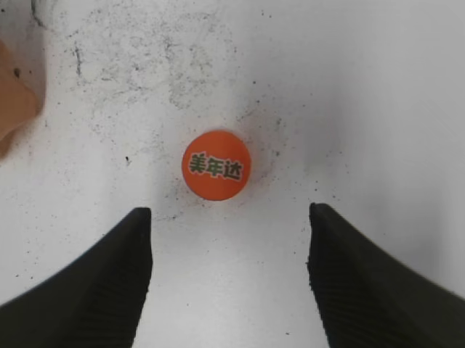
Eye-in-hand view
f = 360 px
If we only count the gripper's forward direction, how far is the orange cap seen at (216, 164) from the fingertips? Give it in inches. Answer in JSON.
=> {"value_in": 1.2}
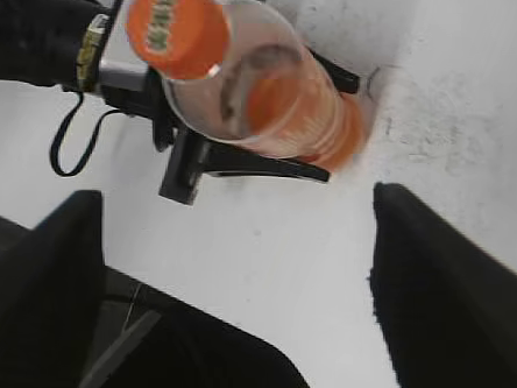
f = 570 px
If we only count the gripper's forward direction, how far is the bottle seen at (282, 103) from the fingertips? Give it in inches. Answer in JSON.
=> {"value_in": 4.0}
